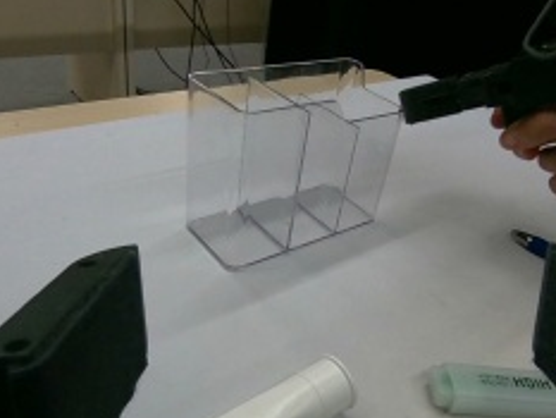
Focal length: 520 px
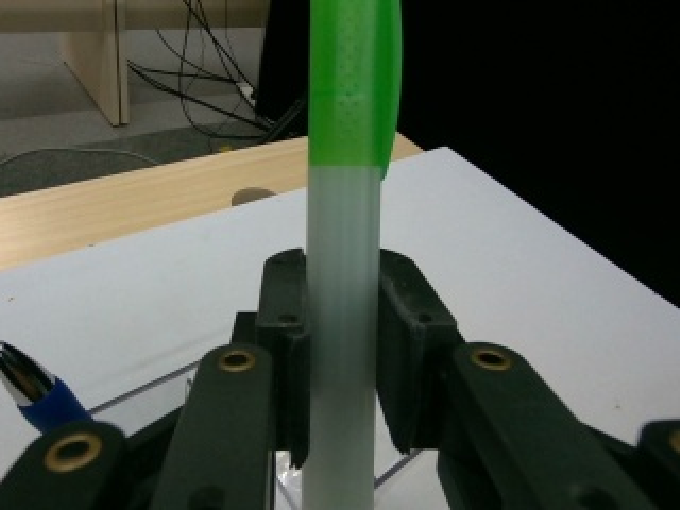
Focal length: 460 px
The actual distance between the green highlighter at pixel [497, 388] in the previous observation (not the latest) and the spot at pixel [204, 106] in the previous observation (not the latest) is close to 0.208 m.
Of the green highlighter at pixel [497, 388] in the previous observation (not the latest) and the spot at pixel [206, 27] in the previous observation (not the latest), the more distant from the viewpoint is the spot at pixel [206, 27] in the previous observation (not the latest).
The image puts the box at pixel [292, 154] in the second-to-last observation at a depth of 0.289 m.
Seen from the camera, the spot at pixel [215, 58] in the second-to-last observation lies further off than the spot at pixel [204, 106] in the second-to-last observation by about 1.757 m.
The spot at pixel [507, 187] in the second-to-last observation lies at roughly 0.454 m from the camera.
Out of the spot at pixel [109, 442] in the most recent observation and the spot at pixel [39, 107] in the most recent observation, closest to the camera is the spot at pixel [109, 442] in the most recent observation.
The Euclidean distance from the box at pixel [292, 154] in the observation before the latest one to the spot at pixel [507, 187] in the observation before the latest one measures 0.257 m.
